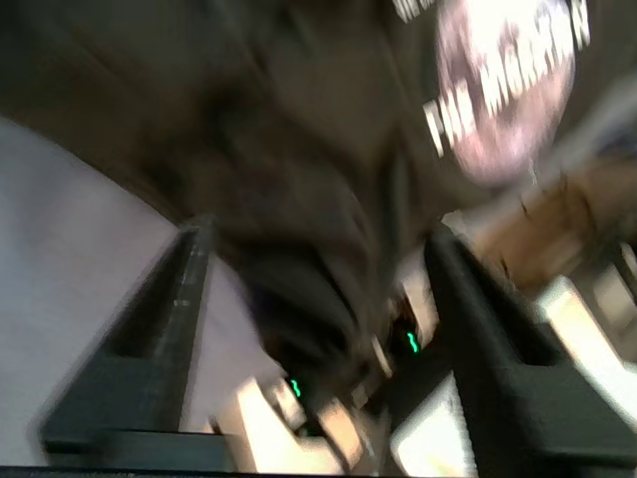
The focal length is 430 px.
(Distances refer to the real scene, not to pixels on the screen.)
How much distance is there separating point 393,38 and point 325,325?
16.7 cm

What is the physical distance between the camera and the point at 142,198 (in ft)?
0.68

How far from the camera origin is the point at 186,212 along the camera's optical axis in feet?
0.71

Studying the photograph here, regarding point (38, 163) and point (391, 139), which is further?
point (391, 139)

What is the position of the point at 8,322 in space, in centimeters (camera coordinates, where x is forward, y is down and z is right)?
(18.8, 3.9, -14.5)

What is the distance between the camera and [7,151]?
0.560 ft

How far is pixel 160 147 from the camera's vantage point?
0.649 feet

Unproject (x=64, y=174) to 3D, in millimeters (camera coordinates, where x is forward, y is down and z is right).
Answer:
(185, -29, -115)

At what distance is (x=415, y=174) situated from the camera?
0.28m

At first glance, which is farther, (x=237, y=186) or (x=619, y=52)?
(x=619, y=52)

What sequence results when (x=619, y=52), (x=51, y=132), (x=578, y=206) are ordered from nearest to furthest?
(x=51, y=132), (x=619, y=52), (x=578, y=206)

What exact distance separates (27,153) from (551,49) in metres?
0.33

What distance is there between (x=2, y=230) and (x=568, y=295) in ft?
1.75

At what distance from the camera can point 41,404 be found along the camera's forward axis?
0.21 m

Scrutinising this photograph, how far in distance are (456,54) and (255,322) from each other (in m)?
0.20

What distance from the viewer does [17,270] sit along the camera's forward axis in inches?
7.27

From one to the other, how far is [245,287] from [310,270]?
0.04 meters

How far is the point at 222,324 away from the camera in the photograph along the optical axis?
24.9cm

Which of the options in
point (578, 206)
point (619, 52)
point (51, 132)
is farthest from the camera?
point (578, 206)

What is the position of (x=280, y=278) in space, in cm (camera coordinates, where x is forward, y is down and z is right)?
(24.5, 2.3, -2.2)

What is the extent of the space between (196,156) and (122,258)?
0.06 metres

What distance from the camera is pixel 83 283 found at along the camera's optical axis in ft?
0.66
